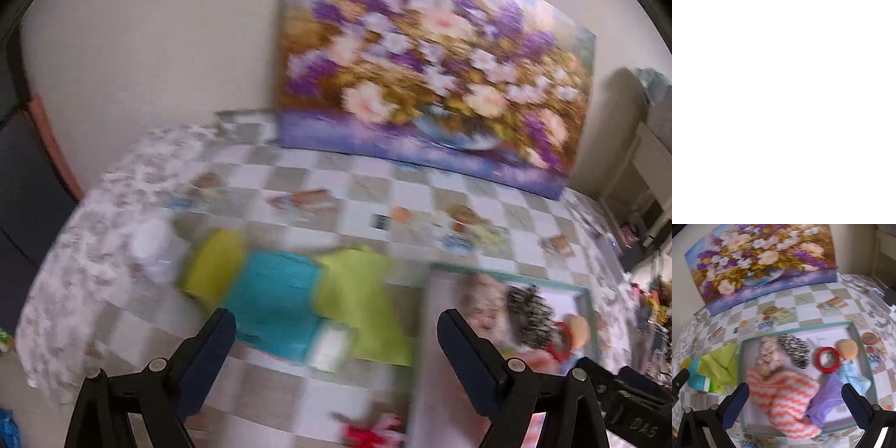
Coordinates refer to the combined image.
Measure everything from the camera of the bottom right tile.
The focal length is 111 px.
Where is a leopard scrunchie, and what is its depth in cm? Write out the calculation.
Pixel: (796, 352)
Endpoints: (786, 334), (809, 364)
Apparent size = sqrt((809 - 786)^2 + (364 - 334)^2) = 38 px
Real size: about 7.5 cm
Distance from the camera = focal length * real size / apparent size = 111 * 7.5 / 38 = 21.9 cm
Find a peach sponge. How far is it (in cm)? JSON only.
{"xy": [847, 349], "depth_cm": 22.6}
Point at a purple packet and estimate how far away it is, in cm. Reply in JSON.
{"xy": [826, 402], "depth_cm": 17.5}
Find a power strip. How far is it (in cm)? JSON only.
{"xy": [881, 298], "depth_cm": 26.0}
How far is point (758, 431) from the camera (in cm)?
19.4
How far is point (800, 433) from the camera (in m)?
0.147
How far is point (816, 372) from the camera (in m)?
0.234
